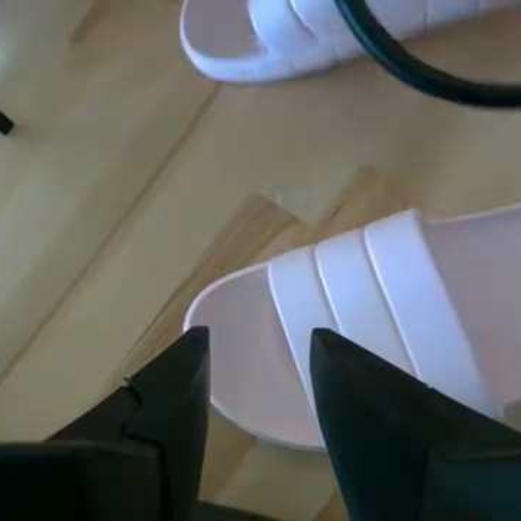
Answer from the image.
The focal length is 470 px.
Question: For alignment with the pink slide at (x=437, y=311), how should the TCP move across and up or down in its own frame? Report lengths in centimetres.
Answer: Move 7.8 centimetres to the right and 2.7 centimetres down.

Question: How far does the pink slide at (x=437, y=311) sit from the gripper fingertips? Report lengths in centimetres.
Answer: 11.1 centimetres, roughly.

